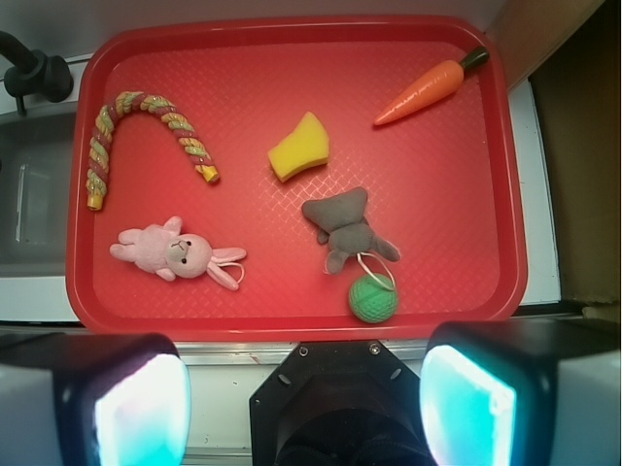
From this vantage point, how far off is the carrot at (425,91) in inches? Reply in plain English.
Answer: It's 11.8 inches away.
From this vantage point, how far off is point (33,298) in inches? Reply in plain English.
Answer: It's 12.4 inches away.
From this vantage point, how far off is point (311,78) in inches? Reply in plain English.
Answer: It's 12.6 inches away.
